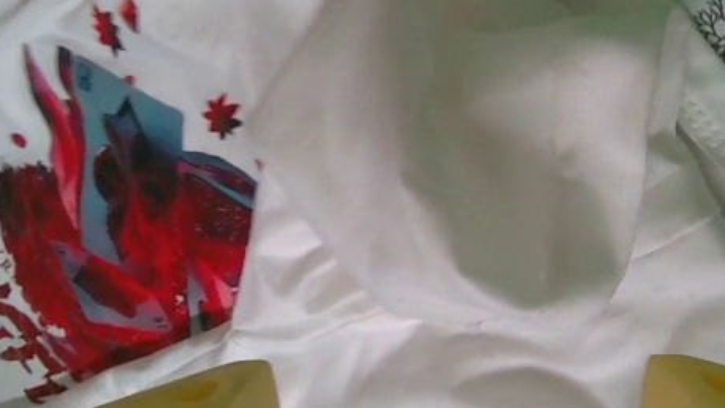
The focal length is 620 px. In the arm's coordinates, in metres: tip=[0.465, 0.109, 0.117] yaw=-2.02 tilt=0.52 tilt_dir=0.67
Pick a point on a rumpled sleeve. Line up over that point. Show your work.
Rumpled sleeve: at (480, 168)
Spot straight below the gripper: (558, 271)
Offset right in the picture ≈ -0.019 m
Offset up in the picture ≈ 0.021 m
Picture right, in the arm's axes = (cos(yaw), sin(yaw)) = (cos(-2.02), sin(-2.02)) = (-0.434, -0.901)
Picture up, in the arm's axes = (-sin(yaw), cos(yaw)) = (0.901, -0.434)
Move = offset right · picture right + offset up · picture up = -0.019 · (-0.434, -0.901) + 0.021 · (0.901, -0.434) = (0.027, 0.008) m
Goal = tip + move = (0.465, 0.109) + (0.027, 0.008) = (0.492, 0.117) m
Length of the move = √(0.027² + 0.008²) = 0.028 m
Lined up to begin with (within 0.02 m)? 0.028 ≥ 0.02, so no
